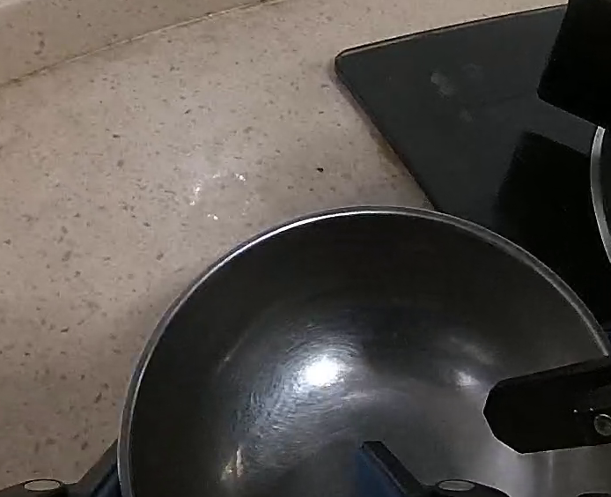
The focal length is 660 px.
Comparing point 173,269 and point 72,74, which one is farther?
point 72,74

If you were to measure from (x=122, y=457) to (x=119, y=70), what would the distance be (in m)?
0.203

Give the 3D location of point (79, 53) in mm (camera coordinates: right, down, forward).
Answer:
(-101, -90, 278)

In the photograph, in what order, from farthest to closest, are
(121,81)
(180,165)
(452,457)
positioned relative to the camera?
(121,81), (180,165), (452,457)

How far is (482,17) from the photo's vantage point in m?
0.307

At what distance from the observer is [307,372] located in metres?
0.157

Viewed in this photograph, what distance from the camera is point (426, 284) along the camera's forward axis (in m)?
0.158

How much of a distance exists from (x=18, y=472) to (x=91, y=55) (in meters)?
0.187

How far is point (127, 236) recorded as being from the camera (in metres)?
0.225

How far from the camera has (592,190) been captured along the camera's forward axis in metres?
0.233

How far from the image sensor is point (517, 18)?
0.298m

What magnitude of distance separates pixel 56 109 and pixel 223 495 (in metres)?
0.189

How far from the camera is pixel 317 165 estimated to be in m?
0.245

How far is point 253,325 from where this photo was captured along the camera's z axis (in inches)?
5.90

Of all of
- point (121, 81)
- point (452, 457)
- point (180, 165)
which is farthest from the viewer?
point (121, 81)

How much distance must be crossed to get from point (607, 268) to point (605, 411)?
0.116m

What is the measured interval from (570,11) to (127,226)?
175 millimetres

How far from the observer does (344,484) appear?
149mm

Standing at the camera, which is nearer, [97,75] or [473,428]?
[473,428]

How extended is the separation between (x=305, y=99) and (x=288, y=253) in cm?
13.2

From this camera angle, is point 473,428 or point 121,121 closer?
point 473,428

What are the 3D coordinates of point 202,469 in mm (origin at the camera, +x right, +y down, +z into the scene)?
(-22, 48, 136)

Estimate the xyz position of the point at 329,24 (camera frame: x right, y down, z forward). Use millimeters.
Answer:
(12, -105, 296)
